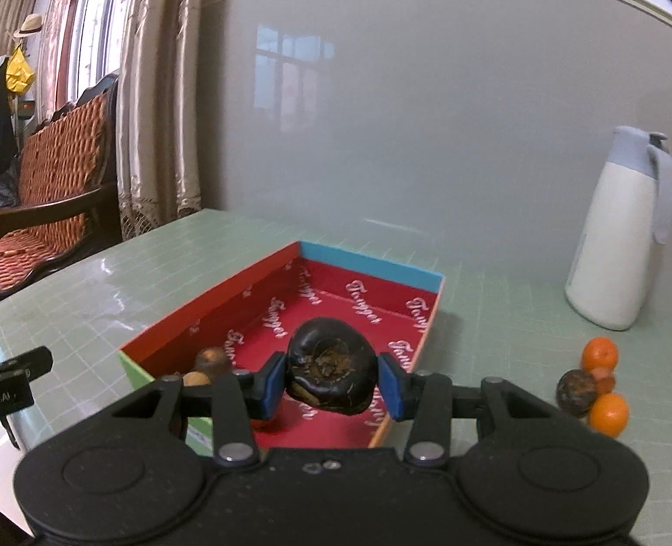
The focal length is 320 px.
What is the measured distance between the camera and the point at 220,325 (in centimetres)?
25.8

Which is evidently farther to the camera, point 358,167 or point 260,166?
point 260,166

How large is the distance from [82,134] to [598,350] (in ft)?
3.899

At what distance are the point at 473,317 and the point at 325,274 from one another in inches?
6.68

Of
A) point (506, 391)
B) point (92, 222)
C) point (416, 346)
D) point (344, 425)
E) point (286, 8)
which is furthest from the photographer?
point (92, 222)

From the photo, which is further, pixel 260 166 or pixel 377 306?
pixel 260 166

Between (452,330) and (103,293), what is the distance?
1.315 feet

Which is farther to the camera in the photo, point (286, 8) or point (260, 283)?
point (286, 8)

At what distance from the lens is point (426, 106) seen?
436mm

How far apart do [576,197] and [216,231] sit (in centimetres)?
58.0

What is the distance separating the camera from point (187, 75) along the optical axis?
0.536 m

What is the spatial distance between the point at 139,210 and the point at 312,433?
2.071 ft

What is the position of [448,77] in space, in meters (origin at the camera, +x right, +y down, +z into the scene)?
(0.169, -0.296, 0.402)

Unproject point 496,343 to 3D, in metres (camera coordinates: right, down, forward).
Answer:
(0.161, 0.070, 0.290)

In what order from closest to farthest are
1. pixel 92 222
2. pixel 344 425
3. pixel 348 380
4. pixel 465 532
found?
pixel 465 532 → pixel 348 380 → pixel 344 425 → pixel 92 222

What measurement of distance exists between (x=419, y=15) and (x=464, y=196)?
30.9 centimetres

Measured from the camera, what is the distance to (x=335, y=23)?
0.440 meters

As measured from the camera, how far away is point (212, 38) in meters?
0.552

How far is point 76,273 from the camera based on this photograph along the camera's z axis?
353mm

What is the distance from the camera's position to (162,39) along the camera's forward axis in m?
0.487

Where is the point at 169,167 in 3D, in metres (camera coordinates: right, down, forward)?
(-0.373, -0.240, 0.631)

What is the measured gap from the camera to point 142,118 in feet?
1.751

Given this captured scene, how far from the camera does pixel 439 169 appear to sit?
18.24 inches
